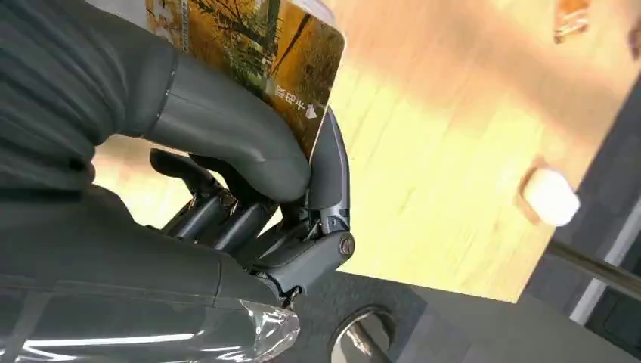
The spot at (342, 76) lies at roughly 24.2 centimeters from the camera.
